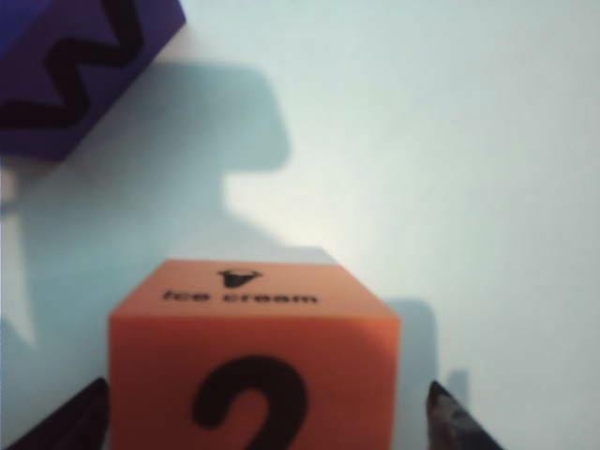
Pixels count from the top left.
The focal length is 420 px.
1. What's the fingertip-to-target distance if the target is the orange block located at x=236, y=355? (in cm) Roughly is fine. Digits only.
3
